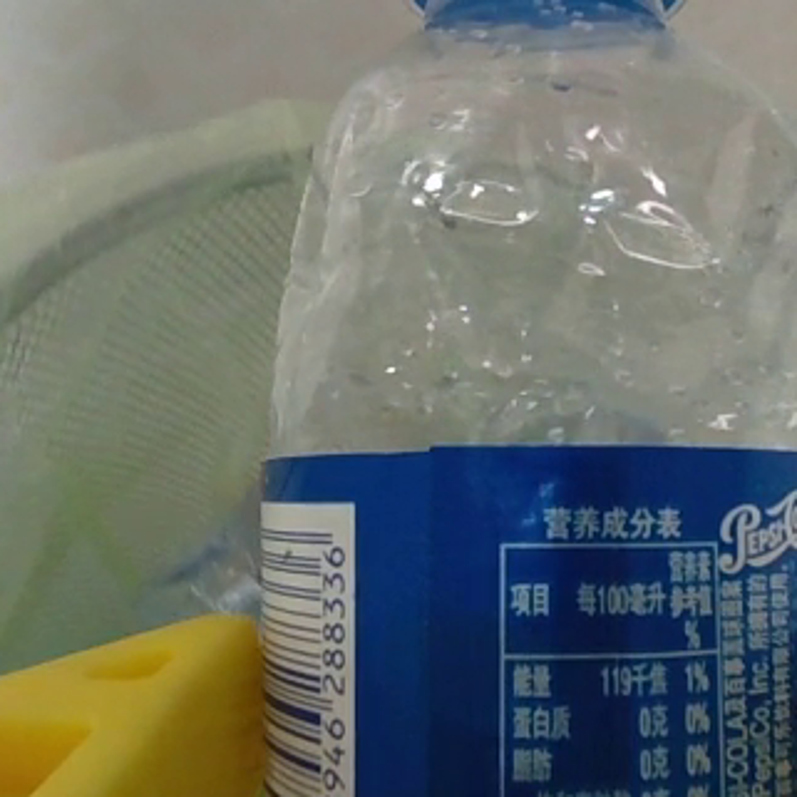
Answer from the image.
Input: In the wrist camera image, what side-to-side and up-down translation aligns the tool tip with the blue label?
Output: Right 0.0 centimeters / up 1.9 centimeters
Input: In this image, is the blue-capped bottle less than 2 centimeters from the tips of the fingers?
A. Yes
B. No
Output: B. No
